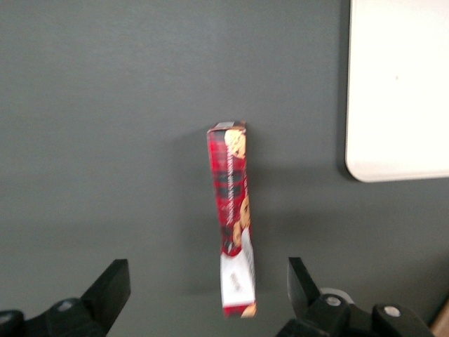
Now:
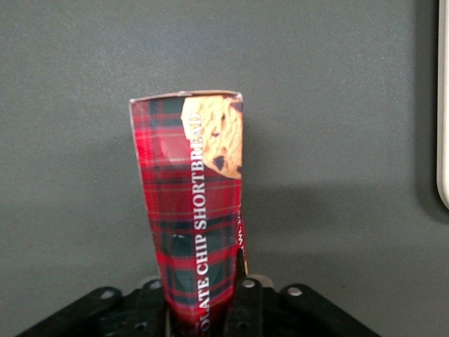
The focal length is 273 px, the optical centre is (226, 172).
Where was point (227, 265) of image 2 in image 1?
[239, 188]
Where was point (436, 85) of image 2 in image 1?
[347, 111]
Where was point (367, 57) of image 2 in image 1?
[312, 97]
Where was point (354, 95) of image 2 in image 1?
[305, 116]
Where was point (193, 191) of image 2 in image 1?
[230, 163]
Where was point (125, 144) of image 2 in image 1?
[191, 139]
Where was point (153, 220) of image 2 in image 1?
[216, 172]
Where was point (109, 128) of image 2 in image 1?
[184, 131]
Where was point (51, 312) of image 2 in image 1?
[155, 218]
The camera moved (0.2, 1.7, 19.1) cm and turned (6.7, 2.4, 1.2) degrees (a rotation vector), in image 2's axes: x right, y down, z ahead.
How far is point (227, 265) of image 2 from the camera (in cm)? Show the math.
Match in image 1: (239, 188)
Lens distortion: small
With the camera's turn undone = (239, 188) rotated by (-6.7, -2.4, -1.2) degrees = (228, 220)
Disparity in y = 220 - 265 = -45 px
Pixels from centre = 220 - 172 = 48 px
Depth = (focal length * move down - pixels from centre * move ahead) / disparity = (273 * 1.7 - 48 * 19.1) / (-45) = (464.1 - 916.8) / (-45) = -452.7 / (-45) = 10.1 cm
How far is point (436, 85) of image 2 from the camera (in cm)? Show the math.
Match in image 1: (347, 111)
Lens distortion: small
With the camera's turn undone = (347, 111) rotated by (-6.7, -2.4, -1.2) degrees = (330, 142)
Disparity in x = 330 - 436 = -106 px
Pixels from centre = 330 - 226 = 104 px
Depth = (focal length * move right - pixels from centre * move ahead) / disparity = (273 * 0.2 - 104 * 19.1) / (-106) = (54.6 - 1986.4) / (-106) = -1931.8 / (-106) = 18.2 cm
